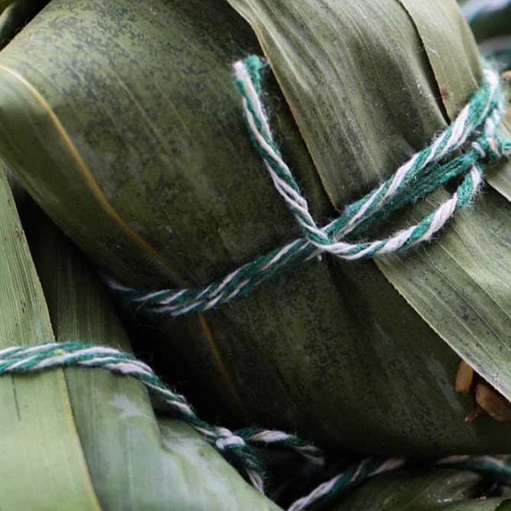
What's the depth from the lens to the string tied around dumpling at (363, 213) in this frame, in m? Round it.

0.19

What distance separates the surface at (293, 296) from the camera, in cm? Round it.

20

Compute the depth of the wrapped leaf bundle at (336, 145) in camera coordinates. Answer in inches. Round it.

8

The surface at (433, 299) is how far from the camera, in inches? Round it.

8

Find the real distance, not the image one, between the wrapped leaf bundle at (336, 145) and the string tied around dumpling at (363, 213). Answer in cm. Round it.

1

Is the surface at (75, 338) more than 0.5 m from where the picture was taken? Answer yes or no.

no

